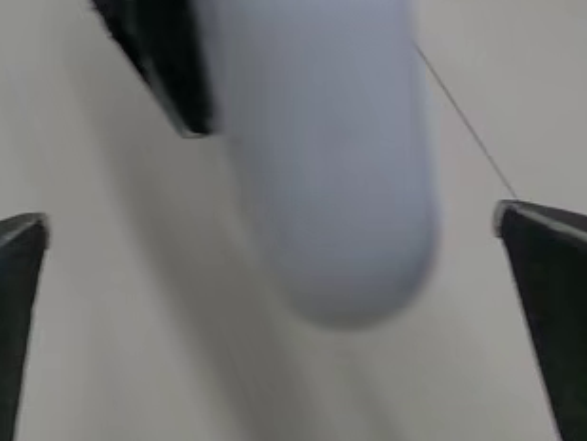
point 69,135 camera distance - 24.0cm
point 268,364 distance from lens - 22.4cm
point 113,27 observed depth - 9.0cm
